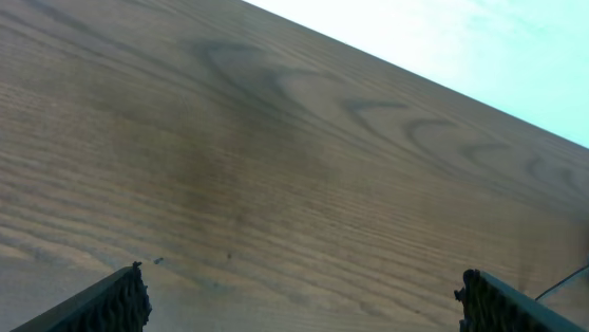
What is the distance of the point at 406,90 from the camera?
1.638 feet

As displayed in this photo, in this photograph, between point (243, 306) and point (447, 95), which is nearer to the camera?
point (243, 306)

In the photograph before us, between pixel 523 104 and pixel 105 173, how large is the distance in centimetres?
60.0

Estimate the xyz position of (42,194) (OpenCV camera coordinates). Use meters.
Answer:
(-0.214, 0.024, 0.302)

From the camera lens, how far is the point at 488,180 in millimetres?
495

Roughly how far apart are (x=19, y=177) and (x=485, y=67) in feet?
1.848

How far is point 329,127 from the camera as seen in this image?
1.404 ft

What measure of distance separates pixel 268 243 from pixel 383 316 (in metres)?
0.150

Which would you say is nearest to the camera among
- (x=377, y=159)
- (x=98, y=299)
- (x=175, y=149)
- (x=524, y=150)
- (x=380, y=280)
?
(x=98, y=299)

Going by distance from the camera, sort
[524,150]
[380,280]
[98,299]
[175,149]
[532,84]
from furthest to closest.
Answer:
[524,150] > [532,84] > [380,280] > [175,149] > [98,299]

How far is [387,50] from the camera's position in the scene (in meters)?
0.488

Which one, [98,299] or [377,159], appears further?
[377,159]

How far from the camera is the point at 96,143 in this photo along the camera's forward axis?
33.1 centimetres

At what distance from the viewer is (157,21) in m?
0.397

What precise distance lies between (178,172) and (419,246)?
291mm

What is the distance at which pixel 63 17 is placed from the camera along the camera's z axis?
361mm

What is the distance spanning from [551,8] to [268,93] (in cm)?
35.1

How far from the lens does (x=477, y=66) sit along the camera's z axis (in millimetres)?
484

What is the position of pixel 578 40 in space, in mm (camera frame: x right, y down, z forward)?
(367, -161, 417)

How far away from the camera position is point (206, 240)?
1.093 ft

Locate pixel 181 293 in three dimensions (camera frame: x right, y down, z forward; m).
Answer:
(-0.101, 0.114, 0.311)

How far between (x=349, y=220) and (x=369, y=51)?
0.839 feet

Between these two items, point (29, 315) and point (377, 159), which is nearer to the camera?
point (29, 315)
